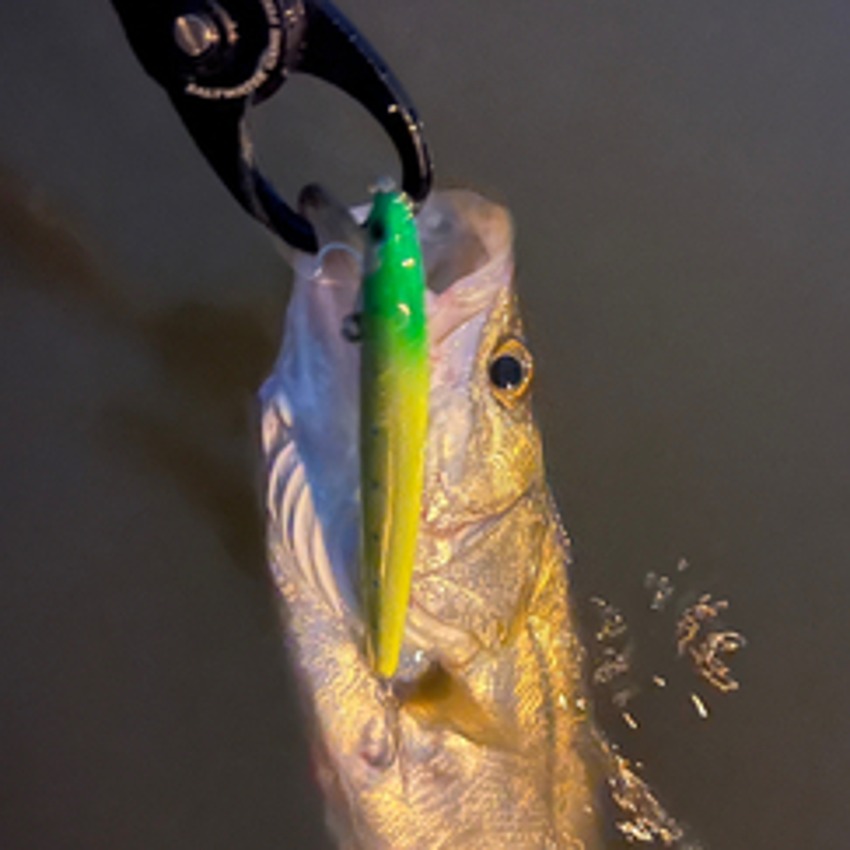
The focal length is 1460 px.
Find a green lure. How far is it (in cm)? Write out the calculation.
Location: (390, 421)
Endpoints: (386, 676), (397, 194)
Apparent size = √((397 - 386)² + (676 - 194)²) = 482 px
Physical size ≈ 11.5 cm
Distance from the camera = focal length · physical size / apparent size = 1460 · 11.5 / 482 = 34.8 cm
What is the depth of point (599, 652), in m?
0.519
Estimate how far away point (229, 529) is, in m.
0.500
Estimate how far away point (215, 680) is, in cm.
50.0
